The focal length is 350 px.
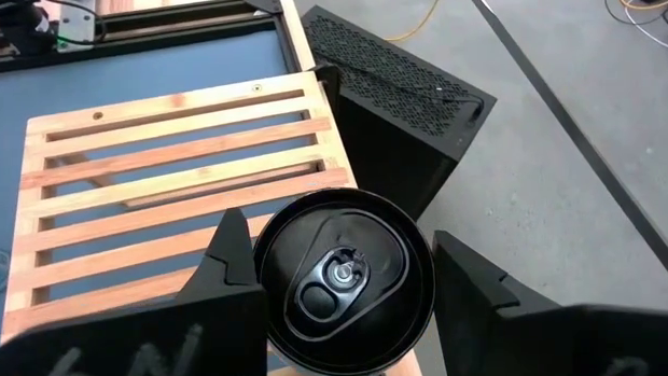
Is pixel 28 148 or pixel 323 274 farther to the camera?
pixel 28 148

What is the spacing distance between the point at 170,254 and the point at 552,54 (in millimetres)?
2166

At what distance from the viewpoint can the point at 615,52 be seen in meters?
1.864

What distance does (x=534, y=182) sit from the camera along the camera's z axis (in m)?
1.472

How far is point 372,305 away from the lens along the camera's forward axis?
97 mm

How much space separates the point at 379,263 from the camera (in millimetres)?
101

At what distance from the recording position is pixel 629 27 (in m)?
1.960

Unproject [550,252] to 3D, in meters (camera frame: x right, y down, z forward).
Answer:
(0.830, 0.248, 1.327)

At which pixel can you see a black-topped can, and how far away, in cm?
(344, 279), 9.8 cm

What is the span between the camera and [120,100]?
0.517m

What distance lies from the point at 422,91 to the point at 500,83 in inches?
41.03

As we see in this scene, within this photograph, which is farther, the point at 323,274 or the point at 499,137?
the point at 499,137

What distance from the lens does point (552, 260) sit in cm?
131.3

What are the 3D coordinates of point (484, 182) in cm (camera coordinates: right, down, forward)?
(63.0, -2.2, 145.9)

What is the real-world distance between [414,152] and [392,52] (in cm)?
29.7

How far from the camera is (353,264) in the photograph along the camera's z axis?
0.099m

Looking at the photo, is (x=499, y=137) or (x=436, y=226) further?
(x=499, y=137)

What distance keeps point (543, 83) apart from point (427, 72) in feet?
3.770
